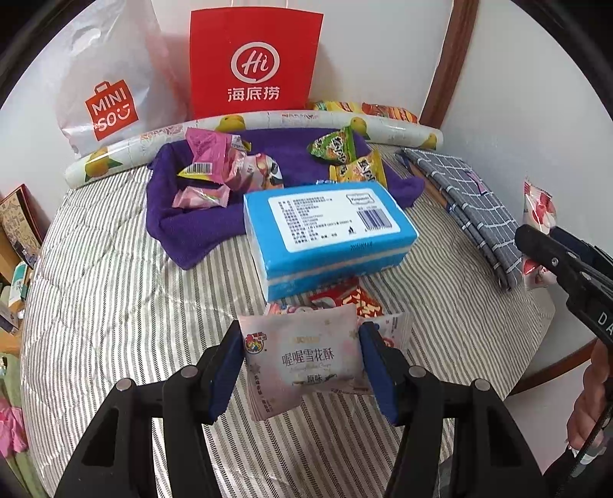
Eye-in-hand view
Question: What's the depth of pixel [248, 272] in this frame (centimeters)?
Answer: It's roughly 22.8 cm from the lens.

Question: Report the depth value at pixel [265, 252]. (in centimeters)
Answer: Around 17.4 cm.

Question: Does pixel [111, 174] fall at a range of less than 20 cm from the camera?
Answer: no

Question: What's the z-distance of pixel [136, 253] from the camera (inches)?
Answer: I'd estimate 8.7 in.

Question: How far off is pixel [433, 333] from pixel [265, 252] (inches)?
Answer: The distance is about 7.5 in.

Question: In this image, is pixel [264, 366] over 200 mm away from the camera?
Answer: no

